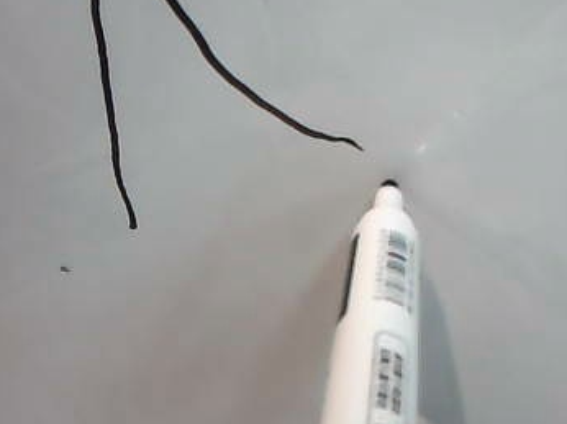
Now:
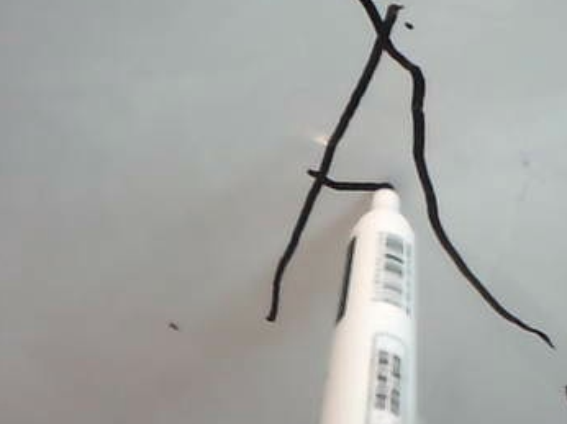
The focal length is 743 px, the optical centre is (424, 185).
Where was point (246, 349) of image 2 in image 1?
[126, 264]
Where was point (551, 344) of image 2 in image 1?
[358, 147]
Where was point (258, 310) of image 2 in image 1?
[119, 220]
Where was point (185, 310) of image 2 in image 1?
[63, 245]
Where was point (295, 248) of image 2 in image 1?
[117, 136]
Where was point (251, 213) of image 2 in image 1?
[65, 118]
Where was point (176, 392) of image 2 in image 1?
[94, 334]
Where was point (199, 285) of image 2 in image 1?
[61, 214]
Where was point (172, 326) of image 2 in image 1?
[61, 269]
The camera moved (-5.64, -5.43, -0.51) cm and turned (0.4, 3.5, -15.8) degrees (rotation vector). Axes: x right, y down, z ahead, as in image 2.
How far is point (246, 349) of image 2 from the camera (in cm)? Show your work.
Match in image 1: (126, 264)
Lens distortion: small
Corrected for the turn = (126, 264) rotated by (-0.4, -3.5, 15.8) degrees = (61, 179)
Shift in x = 61 - 246 = -185 px
Pixels from centre = 61 - 424 = -363 px
Depth = (focal length * move right - pixels from centre * move ahead) / shift = (743 * (-5.64) - (-363) * (-0.51)) / (-185) = (-4190.52 - 185.13) / (-185) = -4375.65 / (-185) = 23.7 cm
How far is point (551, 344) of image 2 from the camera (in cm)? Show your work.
Match in image 1: (358, 147)
Lens distortion: small
Corrected for the turn = (358, 147) rotated by (-0.4, -3.5, 15.8) degrees = (325, 129)
Shift in x = 325 - 551 = -226 px
Pixels from centre = 325 - 424 = -99 px
Depth = (focal length * move right - pixels from centre * move ahead) / shift = (743 * (-5.64) - (-99) * (-0.51)) / (-226) = (-4190.52 - 50.49) / (-226) = -4241.01 / (-226) = 18.8 cm
